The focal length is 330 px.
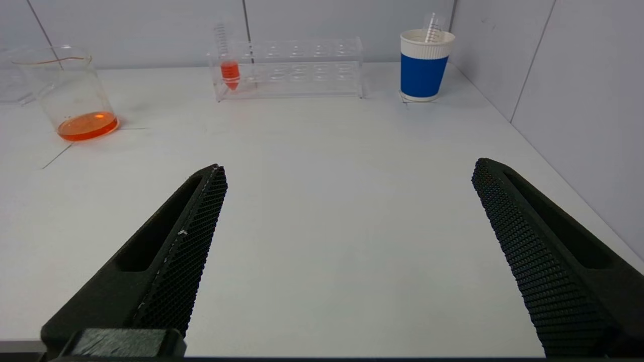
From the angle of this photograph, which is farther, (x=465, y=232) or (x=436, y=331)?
(x=465, y=232)

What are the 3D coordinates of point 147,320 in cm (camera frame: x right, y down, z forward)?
(-3.8, 2.9, 6.9)

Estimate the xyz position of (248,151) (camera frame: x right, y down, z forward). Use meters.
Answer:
(-0.095, -0.043, 0.407)

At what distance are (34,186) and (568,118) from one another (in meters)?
0.58

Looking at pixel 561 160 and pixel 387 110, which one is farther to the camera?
pixel 387 110

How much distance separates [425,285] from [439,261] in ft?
0.09

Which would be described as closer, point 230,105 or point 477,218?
point 477,218

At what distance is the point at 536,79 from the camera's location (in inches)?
15.54

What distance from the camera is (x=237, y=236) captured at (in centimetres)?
29.5

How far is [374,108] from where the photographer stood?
1.615 ft

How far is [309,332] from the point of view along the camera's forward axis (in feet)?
0.73

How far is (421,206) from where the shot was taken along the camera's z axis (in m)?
0.32

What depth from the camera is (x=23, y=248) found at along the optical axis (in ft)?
0.95

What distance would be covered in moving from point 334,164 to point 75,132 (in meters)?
0.35

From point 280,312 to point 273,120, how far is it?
30.1 cm

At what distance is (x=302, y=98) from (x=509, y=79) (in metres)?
0.30

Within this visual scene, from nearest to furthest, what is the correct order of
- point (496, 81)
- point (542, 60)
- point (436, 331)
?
point (436, 331)
point (542, 60)
point (496, 81)

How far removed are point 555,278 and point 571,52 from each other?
1.183ft

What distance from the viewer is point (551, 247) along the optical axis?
0.268ft

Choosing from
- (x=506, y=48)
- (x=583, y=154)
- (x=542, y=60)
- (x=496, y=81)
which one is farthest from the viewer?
(x=496, y=81)

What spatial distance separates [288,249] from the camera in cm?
28.0

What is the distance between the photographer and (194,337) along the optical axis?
0.22 metres

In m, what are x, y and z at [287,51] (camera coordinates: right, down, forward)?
(-0.075, -0.273, 0.665)
